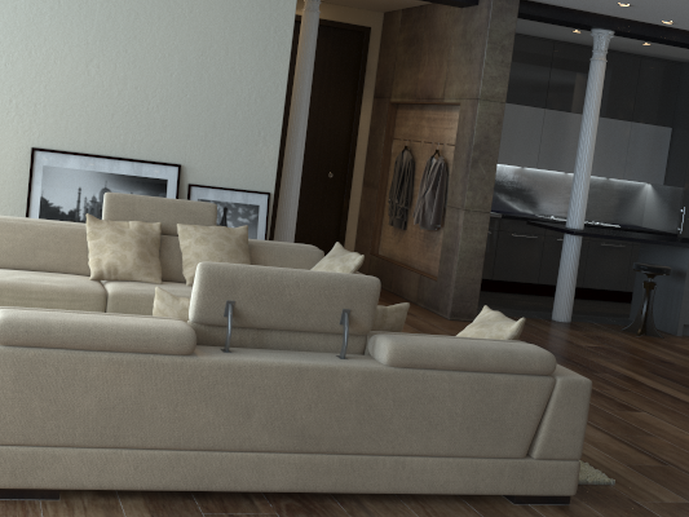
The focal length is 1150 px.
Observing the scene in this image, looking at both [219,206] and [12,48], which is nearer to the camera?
[12,48]

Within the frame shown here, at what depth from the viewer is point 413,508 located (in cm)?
485

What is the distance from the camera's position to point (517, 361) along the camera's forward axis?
4.96 meters

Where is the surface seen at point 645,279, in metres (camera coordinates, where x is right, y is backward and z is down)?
(3.18, -11.97, 0.23)

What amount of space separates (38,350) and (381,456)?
1.47 meters

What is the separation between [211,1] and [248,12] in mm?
321

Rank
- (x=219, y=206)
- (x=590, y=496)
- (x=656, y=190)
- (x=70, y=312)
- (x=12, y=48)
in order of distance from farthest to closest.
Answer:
1. (x=656, y=190)
2. (x=219, y=206)
3. (x=12, y=48)
4. (x=590, y=496)
5. (x=70, y=312)

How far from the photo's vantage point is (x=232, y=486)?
15.2 feet

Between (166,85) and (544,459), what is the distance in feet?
18.0

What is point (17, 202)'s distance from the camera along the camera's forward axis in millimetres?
9236

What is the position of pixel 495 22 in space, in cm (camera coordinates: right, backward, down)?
(136, -1025, -212)

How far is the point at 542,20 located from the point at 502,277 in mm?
3332

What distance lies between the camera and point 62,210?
925cm

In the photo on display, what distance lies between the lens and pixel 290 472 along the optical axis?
4.71 m

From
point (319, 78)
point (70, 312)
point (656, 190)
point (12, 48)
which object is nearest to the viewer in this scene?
point (70, 312)

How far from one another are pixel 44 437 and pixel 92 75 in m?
5.41

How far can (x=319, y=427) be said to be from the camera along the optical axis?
4.72 m

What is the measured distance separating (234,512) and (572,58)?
33.0ft

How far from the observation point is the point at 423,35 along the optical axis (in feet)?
38.6

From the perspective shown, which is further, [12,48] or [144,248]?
[12,48]

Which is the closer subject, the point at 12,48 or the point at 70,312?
the point at 70,312

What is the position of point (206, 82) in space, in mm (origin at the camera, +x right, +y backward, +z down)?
(-1140, -9556, -1460)

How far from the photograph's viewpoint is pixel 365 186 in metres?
13.1
